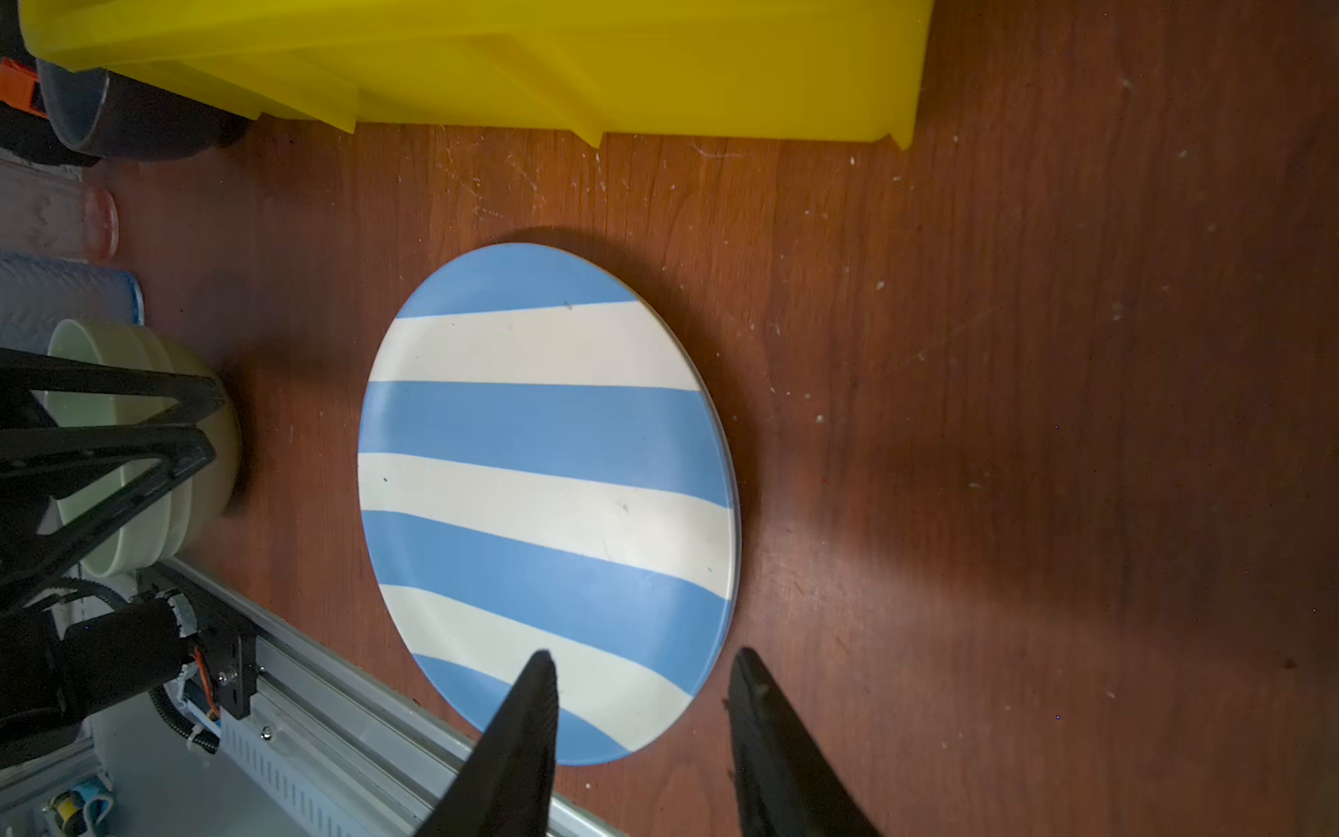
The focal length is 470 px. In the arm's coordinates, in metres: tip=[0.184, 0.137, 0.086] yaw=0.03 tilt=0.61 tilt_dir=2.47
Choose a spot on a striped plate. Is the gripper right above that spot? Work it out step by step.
Striped plate: at (546, 475)
Spot straight below the gripper: (733, 557)
Offset right in the picture ≈ -0.085 m
Offset up in the picture ≈ 0.015 m
Picture right, in the arm's axes = (cos(yaw), sin(yaw)) = (cos(0.03), sin(0.03)) = (1.000, 0.030)
Picture up, in the arm's axes = (-sin(yaw), cos(yaw)) = (-0.030, 1.000)
Move = offset right · picture right + offset up · picture up = -0.085 · (1.000, 0.030) + 0.015 · (-0.030, 1.000) = (-0.085, 0.012) m
New position = tip + move = (0.184, 0.137) + (-0.085, 0.012) = (0.099, 0.149) m
Distance to move = √((-0.085)² + 0.012²) = 0.086 m
Lined up (within 0.02 m)? 0.086 ≥ 0.02, so no
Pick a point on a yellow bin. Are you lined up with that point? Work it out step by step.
Yellow bin: at (792, 82)
Spot straight below the gripper: (733, 557)
Offset right in the picture ≈ 0.022 m
Offset up in the picture ≈ 0.118 m
Picture right, in the arm's axes = (cos(yaw), sin(yaw)) = (cos(0.03), sin(0.03)) = (1.000, 0.030)
Picture up, in the arm's axes = (-sin(yaw), cos(yaw)) = (-0.030, 1.000)
Move = offset right · picture right + offset up · picture up = 0.022 · (1.000, 0.030) + 0.118 · (-0.030, 1.000) = (0.018, 0.119) m
New position = tip + move = (0.184, 0.137) + (0.018, 0.119) = (0.202, 0.256) m
Distance to move = √(0.018² + 0.119²) = 0.120 m
Lined up (within 0.02 m)? 0.120 ≥ 0.02, so no
